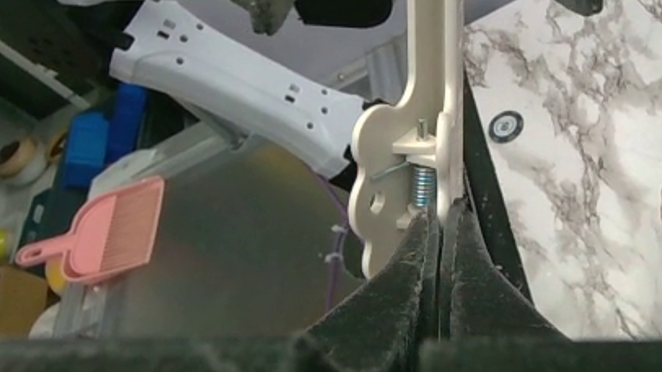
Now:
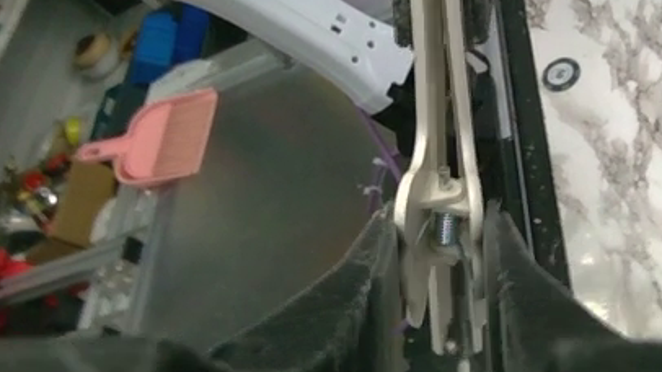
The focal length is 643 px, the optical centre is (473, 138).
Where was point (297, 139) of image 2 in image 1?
[252, 217]
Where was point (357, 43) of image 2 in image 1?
[312, 110]
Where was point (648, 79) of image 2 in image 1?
[587, 122]
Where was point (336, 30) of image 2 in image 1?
[290, 99]
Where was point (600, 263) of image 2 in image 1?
[564, 298]
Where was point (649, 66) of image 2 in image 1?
[587, 110]
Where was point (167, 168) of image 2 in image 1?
[116, 261]
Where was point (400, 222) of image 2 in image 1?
moved
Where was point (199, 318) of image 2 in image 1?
out of view
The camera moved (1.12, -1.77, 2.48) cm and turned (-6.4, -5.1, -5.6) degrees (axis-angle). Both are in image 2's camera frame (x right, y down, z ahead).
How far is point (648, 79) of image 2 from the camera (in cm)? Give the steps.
Same point in image 1: (587, 122)
Lens distortion: small
With the camera's turn undone = (587, 122) rotated by (6.4, 5.1, 5.6) degrees = (653, 63)
Shift in y = 63 - 79 = -16 px
Pixels from centre = 63 - 138 = -75 px
Depth = (focal length * move down - pixels from centre * move ahead) / shift = (643 * (-1.77) - (-75) * 2.48) / (-16) = (-1138.11 - (-186)) / (-16) = -952.11 / (-16) = 59.5 cm
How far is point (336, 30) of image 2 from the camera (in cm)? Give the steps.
Same point in image 1: (290, 99)
Lens distortion: small
With the camera's turn undone = (290, 99) rotated by (6.4, 5.1, 5.6) degrees = (356, 13)
Shift in x = 356 - 336 = 20 px
Pixels from centre = 356 - 473 = -117 px
Depth = (focal length * move right - pixels from centre * move ahead) / shift = (643 * 1.12 - (-117) * 2.48) / 20 = (720.16 - (-290.16)) / 20 = 1010.32 / 20 = 50.5 cm
